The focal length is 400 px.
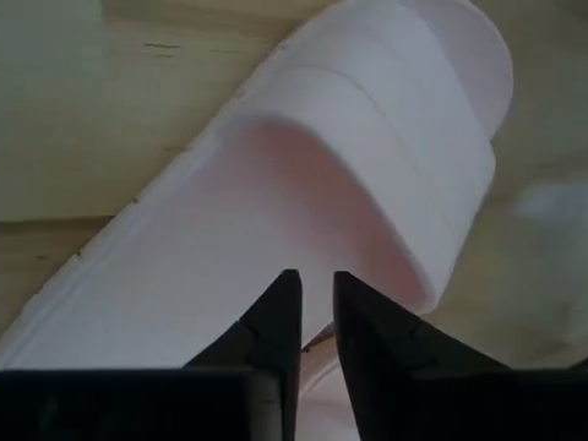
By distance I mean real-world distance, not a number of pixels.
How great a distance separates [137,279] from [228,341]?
0.089 meters

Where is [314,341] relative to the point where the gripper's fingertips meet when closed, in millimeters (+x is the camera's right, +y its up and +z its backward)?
(3, -35, -70)

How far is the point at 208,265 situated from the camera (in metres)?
0.155

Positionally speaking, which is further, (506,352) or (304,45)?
(506,352)

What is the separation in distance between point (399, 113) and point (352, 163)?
2.8 cm

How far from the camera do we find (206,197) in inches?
5.77

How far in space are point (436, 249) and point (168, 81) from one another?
4.28 inches

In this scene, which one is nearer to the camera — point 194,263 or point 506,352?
point 194,263

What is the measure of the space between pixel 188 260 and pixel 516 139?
21.3 cm

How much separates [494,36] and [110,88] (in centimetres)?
15.7

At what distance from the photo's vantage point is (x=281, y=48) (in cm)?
14.5

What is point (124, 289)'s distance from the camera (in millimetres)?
141

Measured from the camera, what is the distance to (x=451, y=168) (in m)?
0.142

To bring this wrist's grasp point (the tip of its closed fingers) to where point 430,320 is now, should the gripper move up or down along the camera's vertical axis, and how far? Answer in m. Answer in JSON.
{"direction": "down", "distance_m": 0.040}

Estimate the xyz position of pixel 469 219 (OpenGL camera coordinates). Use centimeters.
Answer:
(6.6, 0.0, -15.2)

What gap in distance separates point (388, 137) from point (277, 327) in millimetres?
74

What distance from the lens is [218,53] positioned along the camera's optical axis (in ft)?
0.472

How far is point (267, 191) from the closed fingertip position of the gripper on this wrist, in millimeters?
58

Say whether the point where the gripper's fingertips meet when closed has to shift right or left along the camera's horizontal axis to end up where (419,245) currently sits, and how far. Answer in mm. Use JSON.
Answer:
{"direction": "right", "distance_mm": 34}

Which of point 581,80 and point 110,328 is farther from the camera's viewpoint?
point 581,80

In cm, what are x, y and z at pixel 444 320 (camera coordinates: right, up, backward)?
(9.3, -6.2, -24.9)

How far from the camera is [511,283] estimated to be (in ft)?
0.921

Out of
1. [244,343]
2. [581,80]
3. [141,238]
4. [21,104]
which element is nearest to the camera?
[244,343]

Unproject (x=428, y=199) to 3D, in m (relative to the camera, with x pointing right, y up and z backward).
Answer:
(0.044, 0.007, -0.132)

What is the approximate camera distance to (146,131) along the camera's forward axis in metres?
0.136

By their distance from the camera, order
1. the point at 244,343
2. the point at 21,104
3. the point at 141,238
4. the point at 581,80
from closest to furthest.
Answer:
the point at 244,343 < the point at 21,104 < the point at 141,238 < the point at 581,80

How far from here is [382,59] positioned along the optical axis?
0.399 ft
